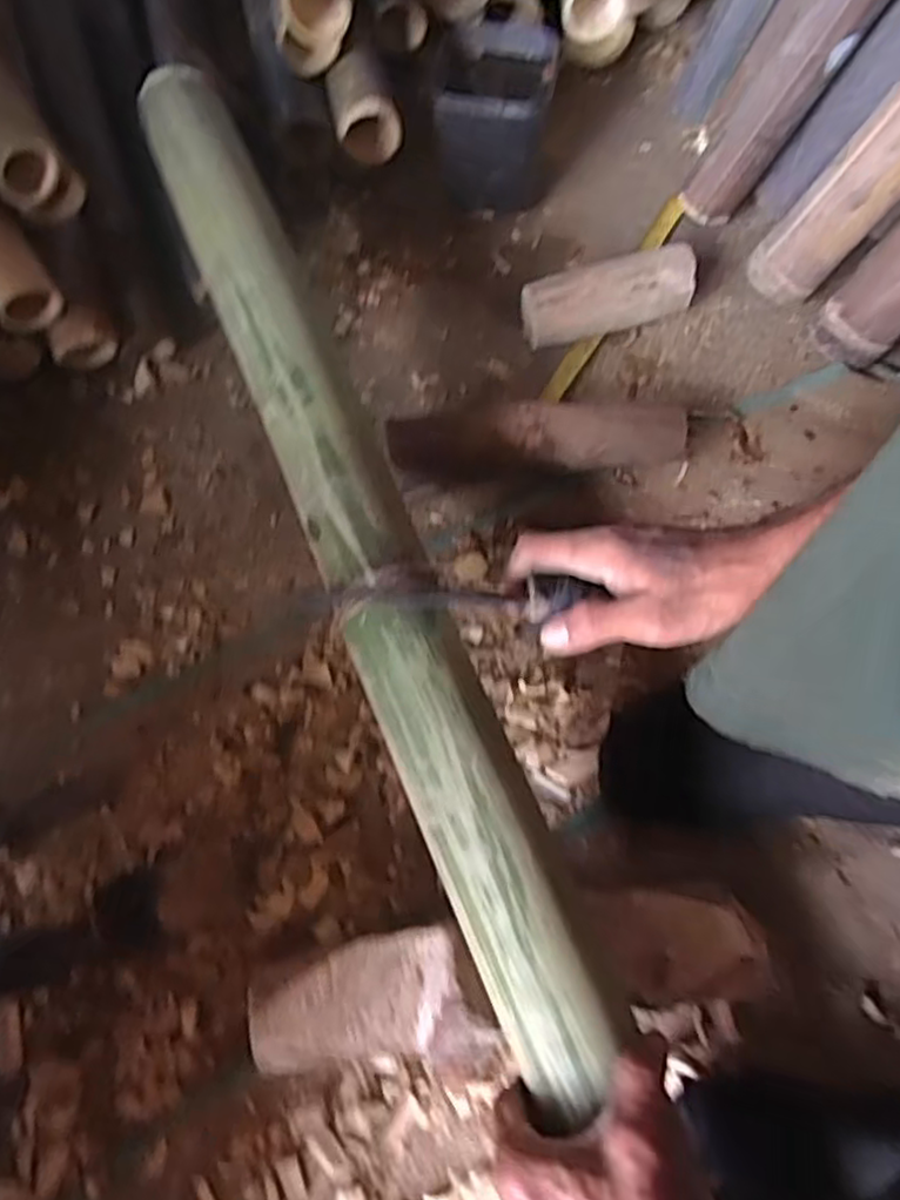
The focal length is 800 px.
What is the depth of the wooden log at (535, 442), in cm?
69.0
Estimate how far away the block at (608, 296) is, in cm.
74.8
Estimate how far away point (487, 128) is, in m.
0.741
